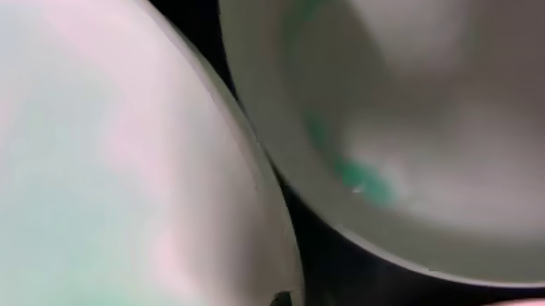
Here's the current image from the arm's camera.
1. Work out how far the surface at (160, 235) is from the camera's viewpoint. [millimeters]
103 mm
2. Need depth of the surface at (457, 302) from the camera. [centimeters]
15.3 cm
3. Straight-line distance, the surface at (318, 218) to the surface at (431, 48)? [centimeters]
7.2 cm
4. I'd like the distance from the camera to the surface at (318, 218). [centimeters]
15.9 cm
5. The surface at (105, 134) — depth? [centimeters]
10.3 cm
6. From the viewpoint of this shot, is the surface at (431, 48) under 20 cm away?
yes
